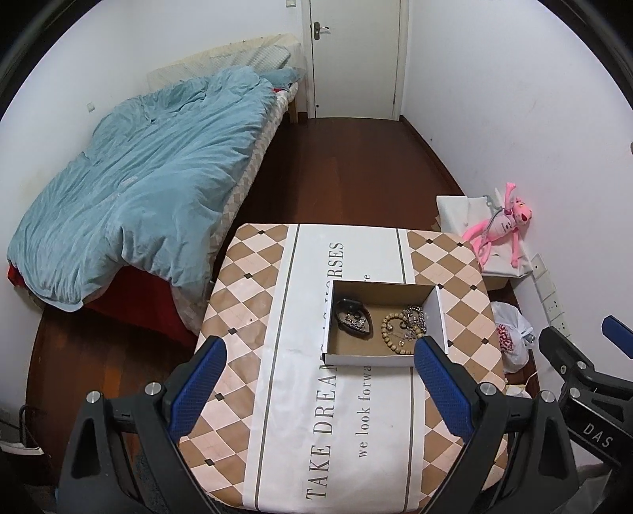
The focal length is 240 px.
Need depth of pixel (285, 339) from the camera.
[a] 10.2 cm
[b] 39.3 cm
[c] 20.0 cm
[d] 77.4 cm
b
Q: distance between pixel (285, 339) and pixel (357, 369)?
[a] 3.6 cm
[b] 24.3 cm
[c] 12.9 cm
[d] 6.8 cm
c
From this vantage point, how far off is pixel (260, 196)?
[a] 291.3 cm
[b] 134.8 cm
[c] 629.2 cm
b
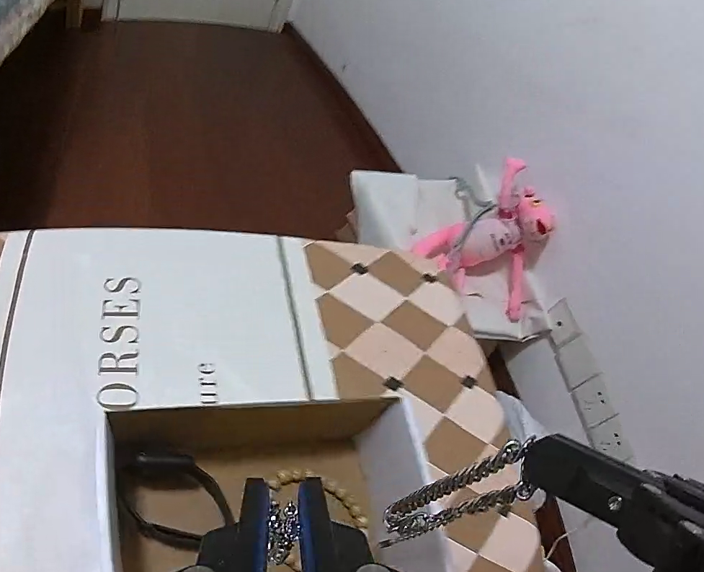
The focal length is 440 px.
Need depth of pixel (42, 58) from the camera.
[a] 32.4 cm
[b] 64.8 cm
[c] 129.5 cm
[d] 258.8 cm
c
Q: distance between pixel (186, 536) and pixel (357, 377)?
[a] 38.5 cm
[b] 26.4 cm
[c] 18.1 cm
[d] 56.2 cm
c
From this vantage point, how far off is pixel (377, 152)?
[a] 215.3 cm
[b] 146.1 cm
b
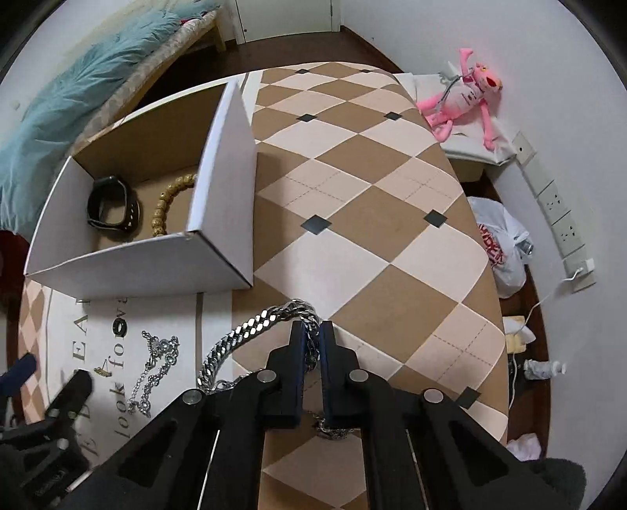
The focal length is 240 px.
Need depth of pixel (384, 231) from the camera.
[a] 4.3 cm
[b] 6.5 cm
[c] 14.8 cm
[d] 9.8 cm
c
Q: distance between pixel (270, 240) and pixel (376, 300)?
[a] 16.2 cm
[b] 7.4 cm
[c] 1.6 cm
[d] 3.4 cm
b
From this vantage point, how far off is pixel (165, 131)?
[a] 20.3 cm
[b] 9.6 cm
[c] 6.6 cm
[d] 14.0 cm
d
